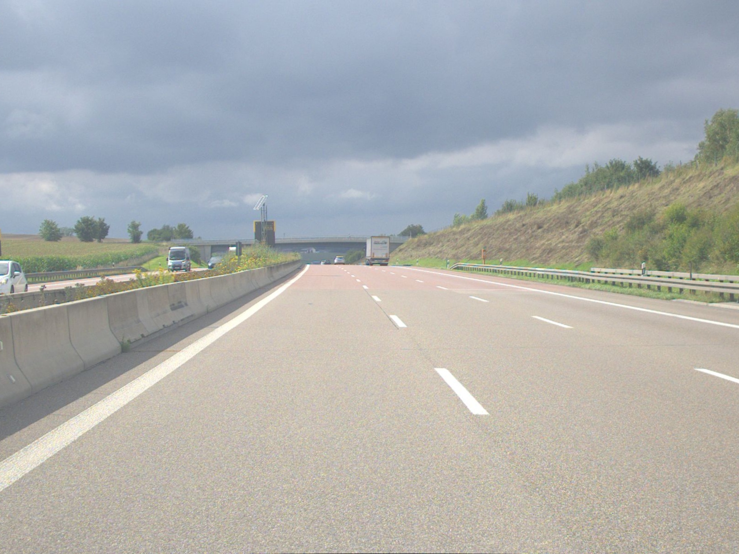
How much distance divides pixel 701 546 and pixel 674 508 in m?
1.23

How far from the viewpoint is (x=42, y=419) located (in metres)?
14.2

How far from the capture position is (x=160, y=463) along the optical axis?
450 inches

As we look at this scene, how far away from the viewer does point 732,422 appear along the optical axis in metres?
14.8

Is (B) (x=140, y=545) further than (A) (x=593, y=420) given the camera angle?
No

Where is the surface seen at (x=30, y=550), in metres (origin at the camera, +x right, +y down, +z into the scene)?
(-1.73, 1.39, 8.10)

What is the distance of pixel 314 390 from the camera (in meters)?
17.6

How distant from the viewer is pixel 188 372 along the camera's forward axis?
19.6m

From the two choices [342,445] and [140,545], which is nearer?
[140,545]

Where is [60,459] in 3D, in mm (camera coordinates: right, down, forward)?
(-2256, 1320, 11560)

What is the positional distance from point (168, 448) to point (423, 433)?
2.39 metres

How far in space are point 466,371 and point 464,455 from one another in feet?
27.4

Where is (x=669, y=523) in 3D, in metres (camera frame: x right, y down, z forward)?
(1.72, 1.41, 9.09)

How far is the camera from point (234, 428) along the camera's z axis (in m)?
13.7

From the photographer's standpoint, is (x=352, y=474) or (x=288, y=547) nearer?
(x=288, y=547)

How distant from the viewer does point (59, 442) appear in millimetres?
12559

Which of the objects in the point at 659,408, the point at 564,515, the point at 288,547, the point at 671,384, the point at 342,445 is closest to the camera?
the point at 288,547

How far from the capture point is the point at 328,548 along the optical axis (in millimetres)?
8260

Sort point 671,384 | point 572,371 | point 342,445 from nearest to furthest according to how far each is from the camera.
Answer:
point 342,445
point 671,384
point 572,371

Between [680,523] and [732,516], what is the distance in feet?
1.54

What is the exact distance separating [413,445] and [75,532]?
4.52m

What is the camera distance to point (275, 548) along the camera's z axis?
8212mm

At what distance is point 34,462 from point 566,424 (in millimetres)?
5089
